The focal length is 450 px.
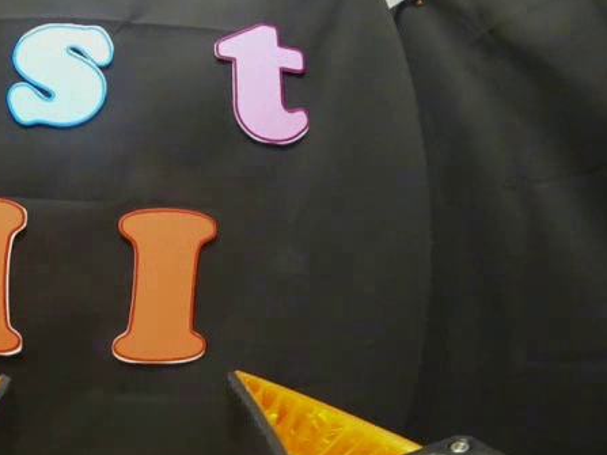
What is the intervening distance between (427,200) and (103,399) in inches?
31.00

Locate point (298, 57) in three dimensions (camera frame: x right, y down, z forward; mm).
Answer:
(12, -397, 867)

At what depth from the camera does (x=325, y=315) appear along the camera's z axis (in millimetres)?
814

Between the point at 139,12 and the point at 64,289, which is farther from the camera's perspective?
the point at 139,12

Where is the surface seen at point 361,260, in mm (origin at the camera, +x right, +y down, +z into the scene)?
(119, 72, 861)

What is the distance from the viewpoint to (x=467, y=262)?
919 millimetres

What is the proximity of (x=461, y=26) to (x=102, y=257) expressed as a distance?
110.1cm

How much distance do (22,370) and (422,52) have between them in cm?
127.9

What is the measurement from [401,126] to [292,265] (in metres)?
0.444

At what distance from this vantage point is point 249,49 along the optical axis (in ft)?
2.676

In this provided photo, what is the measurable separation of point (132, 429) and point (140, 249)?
366 millimetres

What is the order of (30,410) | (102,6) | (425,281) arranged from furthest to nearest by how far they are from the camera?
(425,281) > (102,6) > (30,410)

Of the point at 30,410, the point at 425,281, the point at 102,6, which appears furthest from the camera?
the point at 425,281

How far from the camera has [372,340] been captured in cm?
85.6

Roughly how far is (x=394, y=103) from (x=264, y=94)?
33.3cm

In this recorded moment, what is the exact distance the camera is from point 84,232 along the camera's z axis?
24.98 inches

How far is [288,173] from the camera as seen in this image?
2.660 ft

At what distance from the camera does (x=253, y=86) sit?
807mm

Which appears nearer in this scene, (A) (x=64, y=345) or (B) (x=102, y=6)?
(A) (x=64, y=345)

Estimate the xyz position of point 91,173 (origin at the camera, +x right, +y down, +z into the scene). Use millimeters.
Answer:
(-345, -101, 648)

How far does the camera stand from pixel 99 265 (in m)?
0.641

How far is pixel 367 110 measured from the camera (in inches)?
36.53
